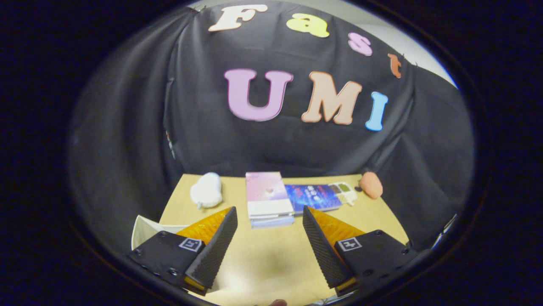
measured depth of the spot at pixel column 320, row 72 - 53 cm
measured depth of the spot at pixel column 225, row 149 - 72 cm
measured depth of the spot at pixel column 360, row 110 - 66 cm
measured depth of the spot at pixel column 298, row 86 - 57 cm
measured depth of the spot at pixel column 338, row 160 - 84 cm
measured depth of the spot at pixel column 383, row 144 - 82 cm
